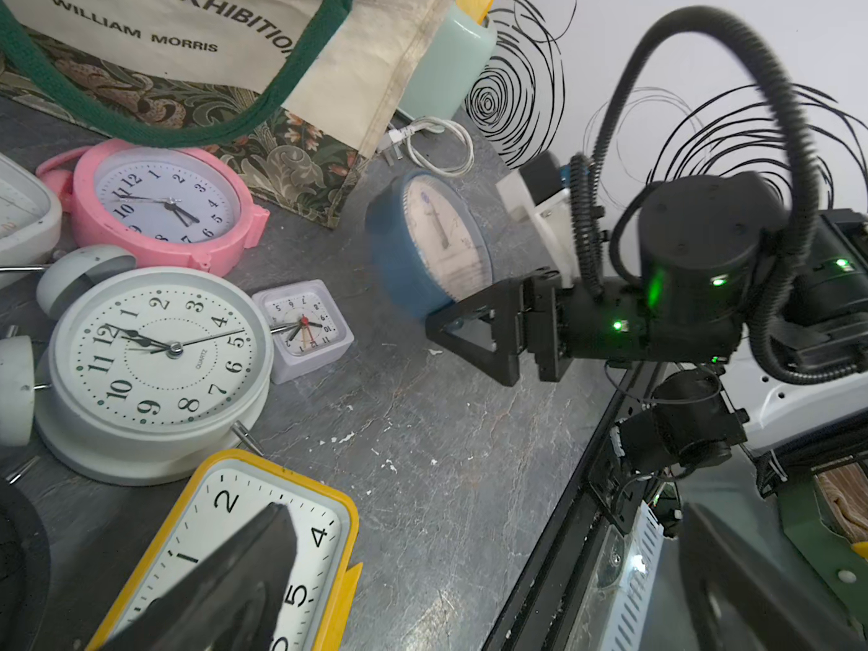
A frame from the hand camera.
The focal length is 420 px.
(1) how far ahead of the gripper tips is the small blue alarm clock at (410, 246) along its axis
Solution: approx. 205 mm
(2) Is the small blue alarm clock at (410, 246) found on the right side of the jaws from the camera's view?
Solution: no
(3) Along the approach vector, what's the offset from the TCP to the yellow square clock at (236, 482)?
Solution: approx. 102 mm
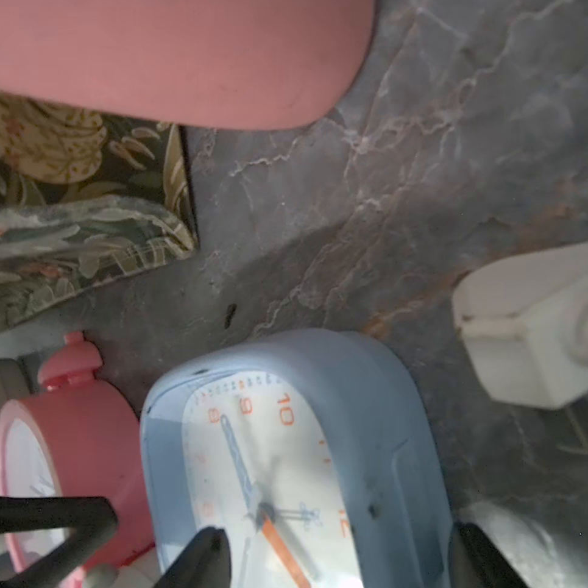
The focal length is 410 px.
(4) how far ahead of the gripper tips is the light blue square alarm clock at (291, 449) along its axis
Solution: approx. 19 mm
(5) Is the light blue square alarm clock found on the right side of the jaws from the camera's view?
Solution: no
